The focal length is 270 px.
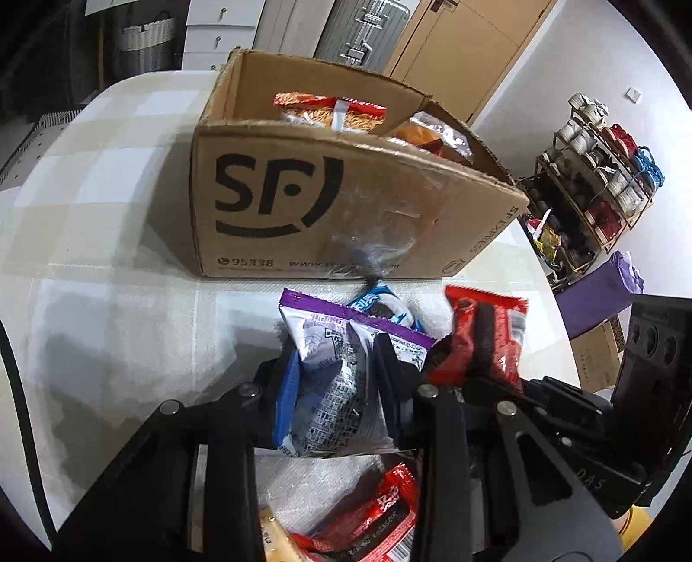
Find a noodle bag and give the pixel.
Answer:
(329, 110)

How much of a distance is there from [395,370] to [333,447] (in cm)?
4.2

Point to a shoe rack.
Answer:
[606, 164]

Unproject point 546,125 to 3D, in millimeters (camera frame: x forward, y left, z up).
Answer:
(1555, -1845, 1318)

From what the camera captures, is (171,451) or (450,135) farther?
(450,135)

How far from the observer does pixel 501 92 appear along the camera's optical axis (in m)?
1.943

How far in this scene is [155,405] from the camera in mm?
120

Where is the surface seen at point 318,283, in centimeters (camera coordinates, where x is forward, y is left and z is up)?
(20.3, 1.7, -0.9)

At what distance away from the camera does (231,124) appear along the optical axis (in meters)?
0.083

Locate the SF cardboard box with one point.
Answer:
(303, 216)

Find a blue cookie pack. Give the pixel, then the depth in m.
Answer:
(381,305), 0.188 m

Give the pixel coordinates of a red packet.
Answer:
(372, 523)

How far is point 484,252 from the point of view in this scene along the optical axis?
0.313 meters

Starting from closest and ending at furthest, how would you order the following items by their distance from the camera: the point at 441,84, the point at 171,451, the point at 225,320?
the point at 171,451, the point at 225,320, the point at 441,84

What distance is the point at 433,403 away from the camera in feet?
0.230

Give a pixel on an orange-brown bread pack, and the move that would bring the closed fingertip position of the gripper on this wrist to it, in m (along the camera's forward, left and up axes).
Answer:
(433,138), offset (0.047, -0.072, 0.137)

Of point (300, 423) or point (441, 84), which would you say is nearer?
point (300, 423)

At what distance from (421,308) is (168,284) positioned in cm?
20.6

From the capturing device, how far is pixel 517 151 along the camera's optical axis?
1.913 meters

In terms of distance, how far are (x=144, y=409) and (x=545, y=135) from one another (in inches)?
108.42

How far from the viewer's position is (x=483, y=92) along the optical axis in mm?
1982

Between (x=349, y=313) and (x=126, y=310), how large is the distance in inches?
6.13

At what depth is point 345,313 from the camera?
12.3 centimetres
